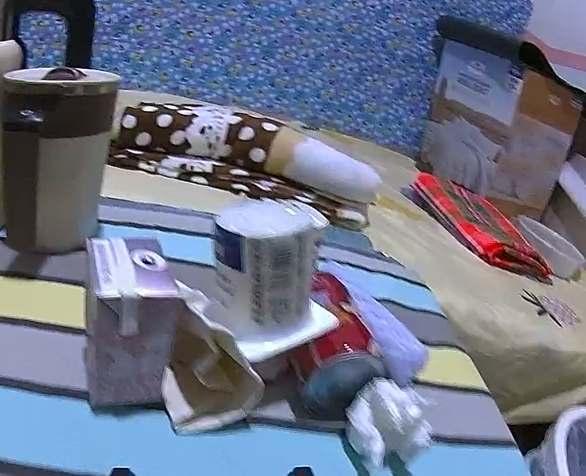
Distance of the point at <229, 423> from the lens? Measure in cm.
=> 21.1 cm.
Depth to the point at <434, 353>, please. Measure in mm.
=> 339 mm.
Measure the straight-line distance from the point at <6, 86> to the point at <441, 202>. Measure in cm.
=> 91.6 cm.
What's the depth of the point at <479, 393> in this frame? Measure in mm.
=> 311 mm.
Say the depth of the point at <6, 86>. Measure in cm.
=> 25.0 cm.
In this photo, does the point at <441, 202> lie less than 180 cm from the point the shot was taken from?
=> Yep.
